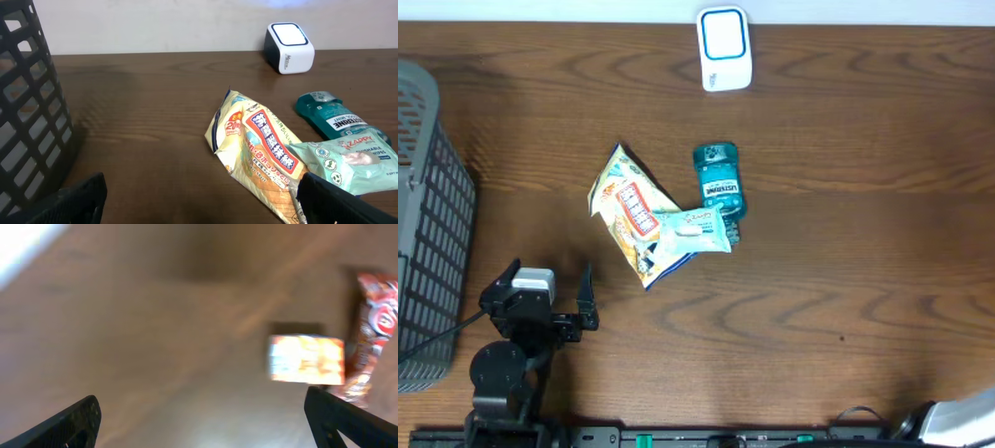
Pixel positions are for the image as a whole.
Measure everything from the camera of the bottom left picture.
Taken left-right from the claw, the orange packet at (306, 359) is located 124 mm to the right.
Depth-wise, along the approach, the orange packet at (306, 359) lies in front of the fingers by 128 mm.
